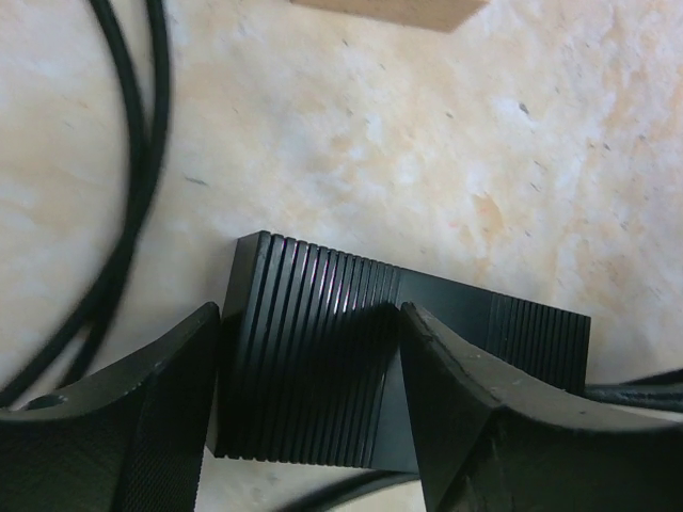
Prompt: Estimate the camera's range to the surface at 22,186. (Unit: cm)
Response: 13.2 cm

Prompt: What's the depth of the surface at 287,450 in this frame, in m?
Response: 0.137 m

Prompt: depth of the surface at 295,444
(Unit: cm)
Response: 13.8 cm

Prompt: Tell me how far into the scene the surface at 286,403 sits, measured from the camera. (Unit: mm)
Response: 137 mm

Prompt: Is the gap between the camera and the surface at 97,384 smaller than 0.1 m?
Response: Yep

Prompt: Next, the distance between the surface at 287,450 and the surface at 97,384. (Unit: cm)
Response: 7.2 cm

